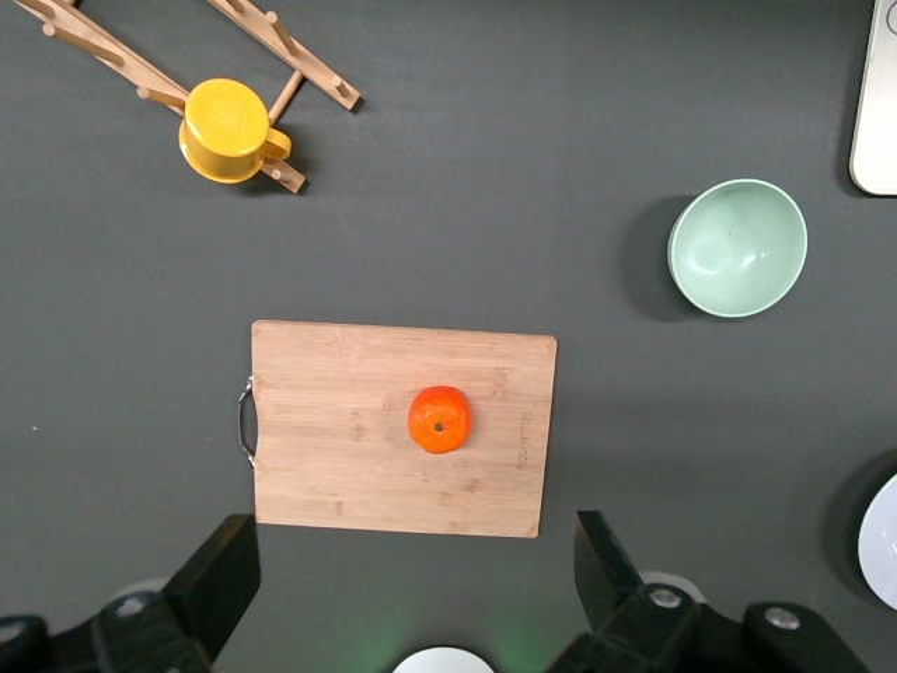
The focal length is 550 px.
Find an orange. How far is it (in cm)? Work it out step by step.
Location: (440, 410)
Edges: (439, 386), (439, 453)
Size in pixels = 453 − 386 = 67 px
Real size ≈ 7.0 cm
Distance = focal length × real size / size in pixels = 550 × 7.0 / 67 = 57.5 cm
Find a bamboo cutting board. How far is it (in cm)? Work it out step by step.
Location: (341, 463)
Edges: (259, 422), (547, 437)
Size in pixels = √((547 − 259)² + (437 − 422)²) = 288 px
Real size ≈ 32.6 cm
Distance = focal length × real size / size in pixels = 550 × 32.6 / 288 = 62.3 cm
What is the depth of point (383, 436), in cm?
61.5
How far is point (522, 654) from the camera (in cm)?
68.2
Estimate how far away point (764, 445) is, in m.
0.629
